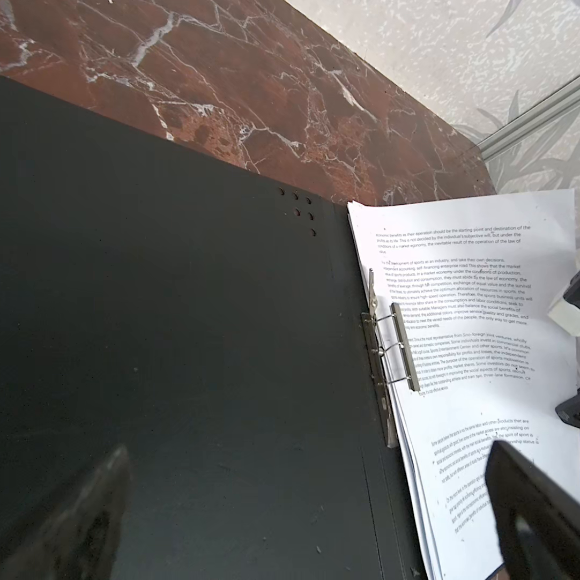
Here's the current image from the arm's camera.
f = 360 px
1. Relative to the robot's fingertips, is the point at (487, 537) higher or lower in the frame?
lower
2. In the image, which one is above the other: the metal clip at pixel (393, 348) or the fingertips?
the metal clip at pixel (393, 348)
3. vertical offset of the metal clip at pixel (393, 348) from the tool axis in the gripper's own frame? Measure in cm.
down: 11.9 centimetres
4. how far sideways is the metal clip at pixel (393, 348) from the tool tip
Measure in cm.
right: 7.8 centimetres
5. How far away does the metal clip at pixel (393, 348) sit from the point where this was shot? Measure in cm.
31.3 centimetres
